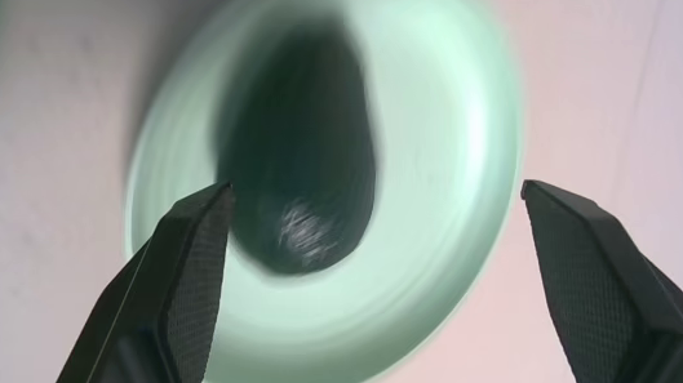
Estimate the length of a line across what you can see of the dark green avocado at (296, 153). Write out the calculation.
Physical size ≈ 6.5 cm
Edge pixels: (219, 167), (373, 141)
Apparent size = √((373 - 219)² + (167 - 141)²) = 156 px
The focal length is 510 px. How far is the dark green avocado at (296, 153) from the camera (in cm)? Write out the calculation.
Depth = focal length · physical size / apparent size = 510 · 6.5 / 156 = 21.2 cm
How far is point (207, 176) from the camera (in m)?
0.193
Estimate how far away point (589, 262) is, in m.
0.094
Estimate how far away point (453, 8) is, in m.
0.221
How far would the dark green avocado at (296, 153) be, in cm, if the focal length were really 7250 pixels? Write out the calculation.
Depth = focal length · physical size / apparent size = 7250 · 6.5 / 156 = 302.1 cm
